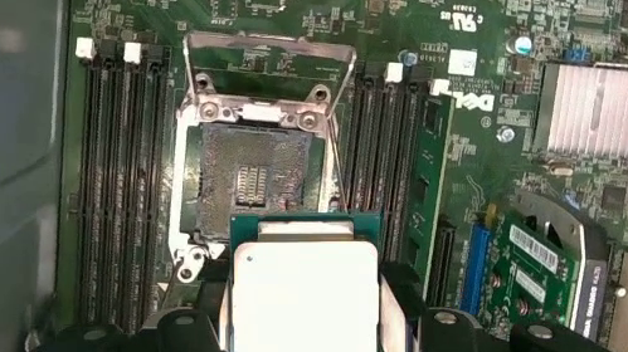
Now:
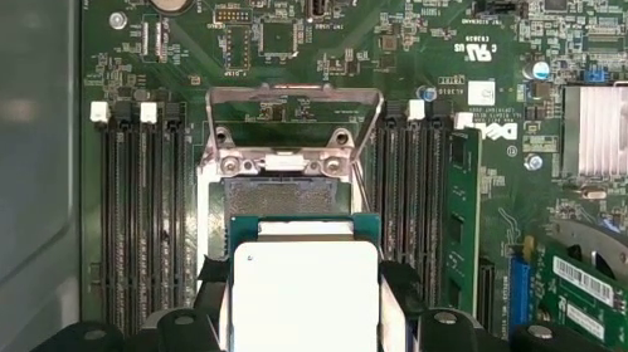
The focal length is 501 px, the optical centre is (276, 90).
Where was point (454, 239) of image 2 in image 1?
[419, 200]
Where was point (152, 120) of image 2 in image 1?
[136, 60]
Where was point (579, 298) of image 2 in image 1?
[528, 264]
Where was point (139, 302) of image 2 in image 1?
[113, 233]
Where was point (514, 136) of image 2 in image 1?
[489, 107]
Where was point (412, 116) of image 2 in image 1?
[389, 78]
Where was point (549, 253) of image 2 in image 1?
[507, 221]
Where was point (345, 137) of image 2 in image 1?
[324, 94]
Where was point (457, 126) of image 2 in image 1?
[432, 92]
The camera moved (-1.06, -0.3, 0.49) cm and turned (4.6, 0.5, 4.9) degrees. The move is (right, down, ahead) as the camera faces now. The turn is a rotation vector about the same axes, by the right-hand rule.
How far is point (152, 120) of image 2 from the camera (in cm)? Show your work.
In image 1: (136, 60)
Lens distortion: small
With the camera's turn undone = (136, 60) rotated by (-4.6, -0.5, -4.9) degrees = (131, 112)
Disparity in x = 131 - 152 = -21 px
Pixels from centre = 131 - 276 = -145 px
Depth = (focal length * move right - pixels from centre * move ahead) / disparity = (501 * (-1.06) - (-145) * 0.49) / (-21) = (-531.06 - (-71.05)) / (-21) = -460.01 / (-21) = 21.9 cm
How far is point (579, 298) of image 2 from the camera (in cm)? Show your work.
In image 1: (528, 264)
Lens distortion: small
With the camera's turn undone = (528, 264) rotated by (-4.6, -0.5, -4.9) degrees = (546, 287)
Disparity in x = 546 - 579 = -33 px
Pixels from centre = 546 - 276 = 270 px
Depth = (focal length * move right - pixels from centre * move ahead) / disparity = (501 * (-1.06) - 270 * 0.49) / (-33) = (-531.06 - 132.3) / (-33) = -663.36 / (-33) = 20.1 cm
